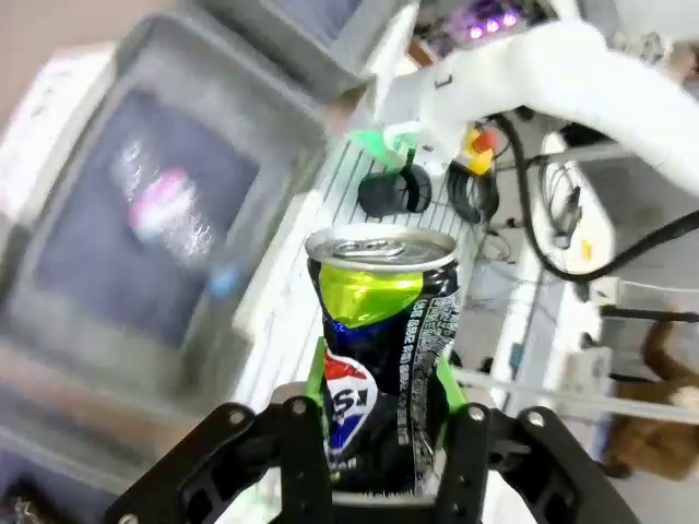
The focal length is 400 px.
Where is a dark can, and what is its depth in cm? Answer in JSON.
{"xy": [384, 278], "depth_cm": 10.8}
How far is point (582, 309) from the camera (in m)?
0.994
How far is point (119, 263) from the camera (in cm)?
33.1
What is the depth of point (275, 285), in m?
0.338
